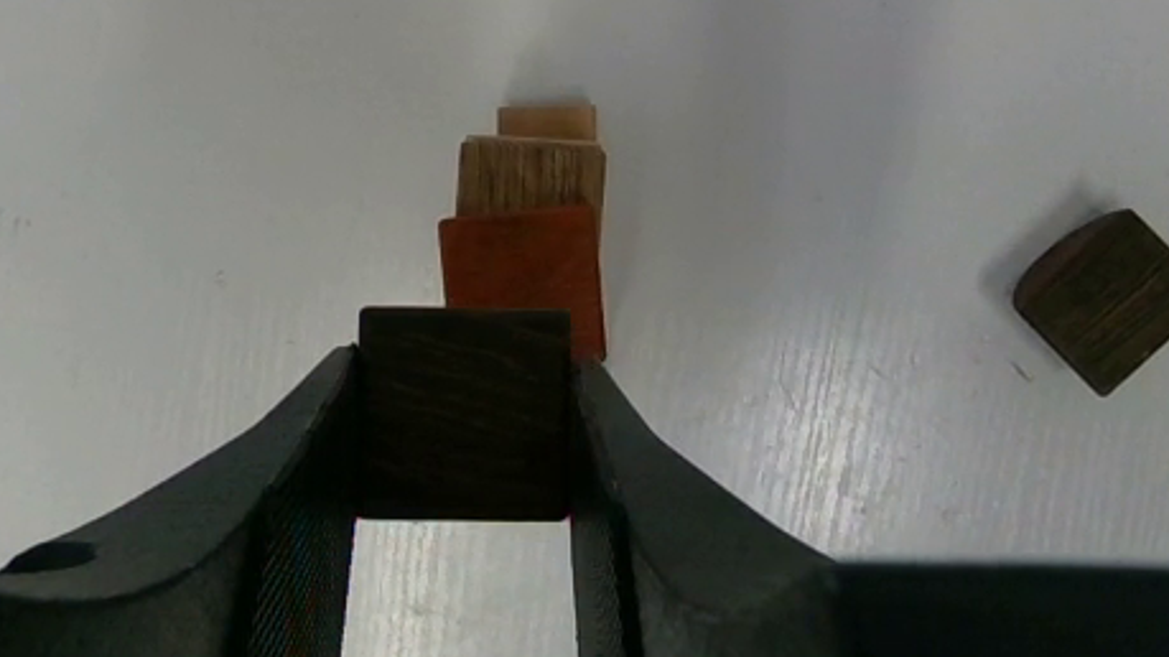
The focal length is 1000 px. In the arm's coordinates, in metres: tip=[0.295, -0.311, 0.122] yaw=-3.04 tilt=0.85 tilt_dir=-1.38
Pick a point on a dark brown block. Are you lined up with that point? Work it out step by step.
Dark brown block: at (467, 388)
Where the gripper would land if it went straight down: (466, 371)
Gap right in the picture ≈ 0.002 m
Gap up in the picture ≈ -0.001 m
Picture right, in the arm's axes = (cos(yaw), sin(yaw)) = (cos(-3.04), sin(-3.04)) = (-0.995, -0.101)
Picture up, in the arm's axes = (-sin(yaw), cos(yaw)) = (0.101, -0.995)
Move = gap right * picture right + gap up * picture up = 0.002 * (-0.995, -0.101) + (-0.001) * (0.101, -0.995) = (-0.002, 0.001) m
Target = tip + move = (0.295, -0.311) + (-0.002, 0.001) = (0.293, -0.310) m
Distance to move = sqrt((-0.002)^2 + 0.001^2) = 0.002 m
Lined up (within 0.02 m)? 0.002 < 0.02, so yes
